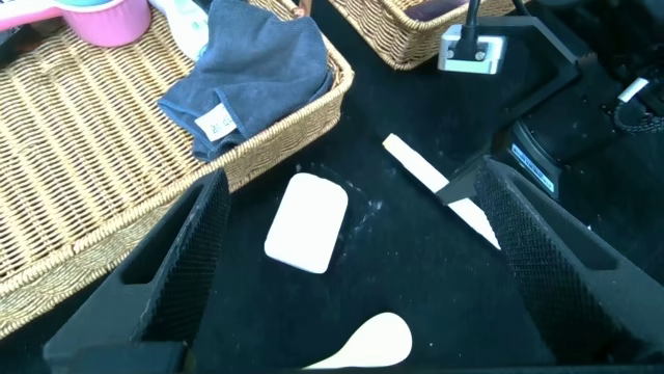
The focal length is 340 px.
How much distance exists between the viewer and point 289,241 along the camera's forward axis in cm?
29.7

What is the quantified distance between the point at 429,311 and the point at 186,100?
31.3cm

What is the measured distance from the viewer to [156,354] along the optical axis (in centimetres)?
6.1

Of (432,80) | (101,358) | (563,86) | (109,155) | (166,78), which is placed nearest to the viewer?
(101,358)

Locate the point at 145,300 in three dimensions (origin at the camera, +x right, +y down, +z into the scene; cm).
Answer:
(-3.9, 2.5, 7.2)

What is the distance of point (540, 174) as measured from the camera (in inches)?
8.90

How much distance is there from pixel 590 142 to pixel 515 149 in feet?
0.15

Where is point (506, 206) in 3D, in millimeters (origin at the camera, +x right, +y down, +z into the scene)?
(55, 6, 102)

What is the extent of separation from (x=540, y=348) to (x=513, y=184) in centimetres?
29.5

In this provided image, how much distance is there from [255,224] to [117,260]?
11.9cm

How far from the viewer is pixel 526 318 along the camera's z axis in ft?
1.05

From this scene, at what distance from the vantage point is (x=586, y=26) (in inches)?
7.88

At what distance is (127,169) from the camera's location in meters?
0.32

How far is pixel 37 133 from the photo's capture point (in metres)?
0.32

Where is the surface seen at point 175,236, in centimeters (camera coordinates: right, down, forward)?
(-4.1, 1.4, 9.3)

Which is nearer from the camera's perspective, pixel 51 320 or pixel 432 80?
pixel 51 320

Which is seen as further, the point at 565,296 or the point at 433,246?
the point at 433,246

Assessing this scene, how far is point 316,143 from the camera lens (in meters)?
0.36

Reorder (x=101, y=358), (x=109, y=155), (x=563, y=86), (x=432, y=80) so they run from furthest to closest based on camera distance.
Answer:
1. (x=432, y=80)
2. (x=109, y=155)
3. (x=563, y=86)
4. (x=101, y=358)

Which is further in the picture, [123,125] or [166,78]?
[166,78]

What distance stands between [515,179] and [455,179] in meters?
0.20

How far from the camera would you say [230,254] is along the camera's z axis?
30.6 cm

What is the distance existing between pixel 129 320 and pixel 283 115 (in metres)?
0.26
